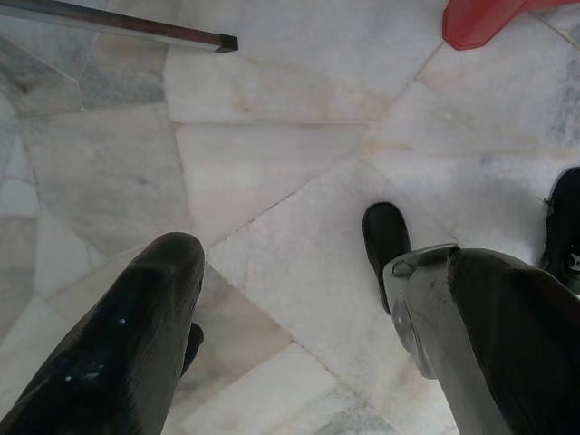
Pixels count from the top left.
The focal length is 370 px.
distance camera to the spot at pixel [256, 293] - 66 centimetres
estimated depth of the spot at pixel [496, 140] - 58 centimetres
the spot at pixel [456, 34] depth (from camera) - 54 centimetres
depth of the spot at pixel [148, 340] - 6 centimetres
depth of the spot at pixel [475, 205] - 59 centimetres
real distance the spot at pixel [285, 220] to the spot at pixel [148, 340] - 58 centimetres
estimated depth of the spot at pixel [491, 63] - 57 centimetres
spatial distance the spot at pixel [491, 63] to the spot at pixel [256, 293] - 54 centimetres
